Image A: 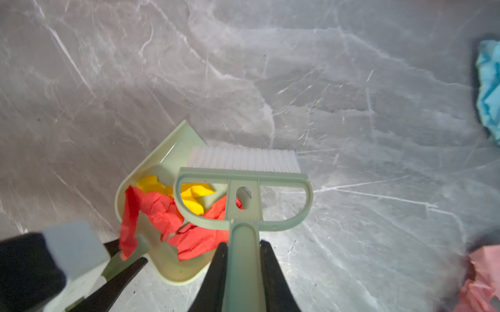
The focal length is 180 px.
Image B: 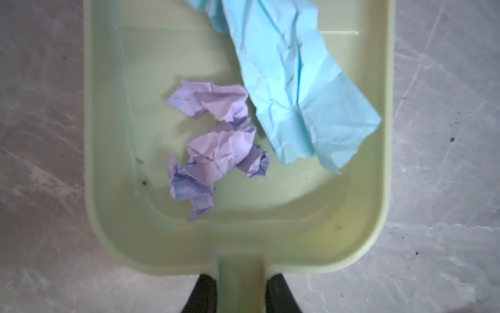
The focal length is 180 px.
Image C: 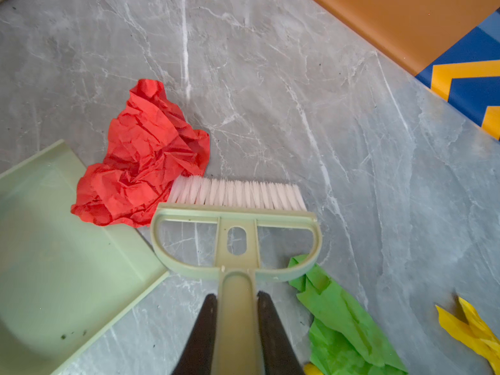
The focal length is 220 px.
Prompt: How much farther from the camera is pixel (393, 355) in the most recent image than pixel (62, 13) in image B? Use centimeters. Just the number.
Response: 8.1

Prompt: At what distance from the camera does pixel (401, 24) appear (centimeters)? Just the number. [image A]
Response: 17.0

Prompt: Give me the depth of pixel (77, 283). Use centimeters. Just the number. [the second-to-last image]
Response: 12.2

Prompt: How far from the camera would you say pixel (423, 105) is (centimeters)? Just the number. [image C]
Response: 27.0

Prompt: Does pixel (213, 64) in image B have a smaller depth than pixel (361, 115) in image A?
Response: yes

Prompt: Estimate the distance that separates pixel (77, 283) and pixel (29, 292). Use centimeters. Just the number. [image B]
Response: 3.6

